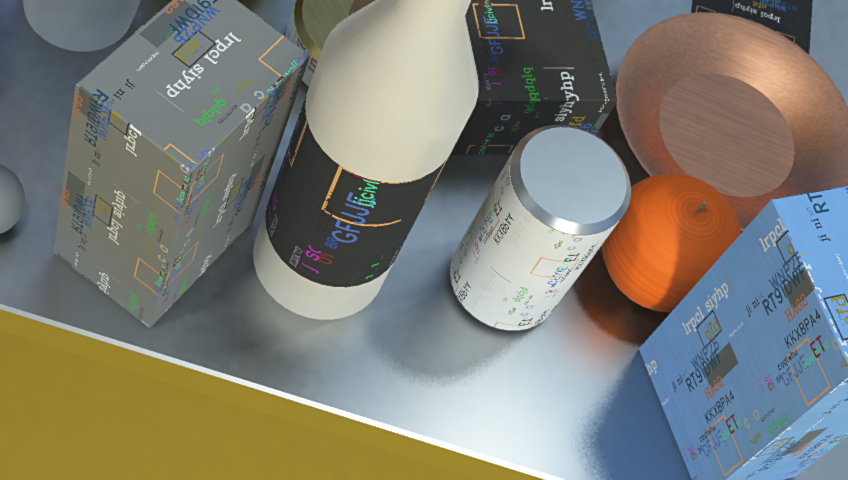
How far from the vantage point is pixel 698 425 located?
874mm

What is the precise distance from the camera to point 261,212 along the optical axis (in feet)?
2.959

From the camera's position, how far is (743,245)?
0.805m

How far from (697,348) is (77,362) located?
43.34 inches

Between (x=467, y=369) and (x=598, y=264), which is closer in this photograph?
(x=467, y=369)

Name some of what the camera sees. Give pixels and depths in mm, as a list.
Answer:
- box [173,149]: 715 mm

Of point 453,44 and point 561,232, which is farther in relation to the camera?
point 561,232

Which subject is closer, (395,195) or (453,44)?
(453,44)

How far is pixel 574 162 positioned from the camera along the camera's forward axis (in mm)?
823

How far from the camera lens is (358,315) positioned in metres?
0.886

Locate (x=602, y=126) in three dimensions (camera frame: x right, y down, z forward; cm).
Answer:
(11.2, -7.1, 99.6)

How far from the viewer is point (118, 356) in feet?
2.798

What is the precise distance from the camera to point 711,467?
86.8 centimetres

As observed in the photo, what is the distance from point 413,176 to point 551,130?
4.21 inches

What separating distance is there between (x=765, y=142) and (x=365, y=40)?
0.398 m

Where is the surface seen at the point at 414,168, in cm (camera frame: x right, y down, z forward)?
(-0.4, -3.4, 74.6)

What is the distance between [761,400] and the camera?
812 mm

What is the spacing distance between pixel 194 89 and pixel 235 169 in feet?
0.199
